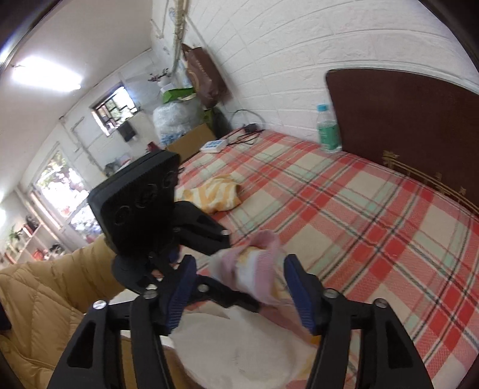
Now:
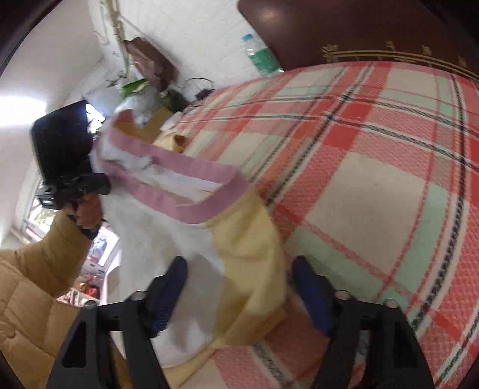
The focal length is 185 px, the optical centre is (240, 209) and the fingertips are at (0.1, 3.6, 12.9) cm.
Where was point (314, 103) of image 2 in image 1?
[370, 225]
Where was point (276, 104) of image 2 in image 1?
[340, 207]
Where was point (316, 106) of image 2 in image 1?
[371, 229]
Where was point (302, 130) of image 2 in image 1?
[358, 252]
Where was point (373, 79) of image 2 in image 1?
[415, 214]
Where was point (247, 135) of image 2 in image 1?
[315, 232]
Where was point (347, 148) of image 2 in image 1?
[381, 279]
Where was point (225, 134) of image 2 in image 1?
[291, 214]
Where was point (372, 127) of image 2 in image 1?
[400, 267]
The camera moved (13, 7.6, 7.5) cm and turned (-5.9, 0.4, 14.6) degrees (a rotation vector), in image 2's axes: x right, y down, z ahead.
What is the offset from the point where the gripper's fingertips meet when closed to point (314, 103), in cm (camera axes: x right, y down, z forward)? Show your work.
In image 1: (370, 225)
Lens distortion: too large to triangulate
Estimated depth ≈ 19.0 cm
Right of the camera ≈ 9.3 cm
Down from the camera ≈ -13.2 cm
Offset = (right, down, depth) - fingertips = (9.3, -13.2, 19.0) - (0.1, 3.6, 12.9) = (9.2, -16.8, 6.1) cm
Would closing now pinch that exact spot? no
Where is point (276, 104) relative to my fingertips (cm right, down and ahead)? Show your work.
In image 1: (340, 207)
Lens distortion: too large to triangulate
Estimated depth ≈ 25.3 cm
Right of the camera ≈ 5.8 cm
Down from the camera ≈ -16.4 cm
Offset = (right, down, depth) - fingertips = (5.8, -16.4, 25.3) - (0.1, 3.6, 12.9) = (5.7, -20.0, 12.4) cm
Would closing now pinch that exact spot? no
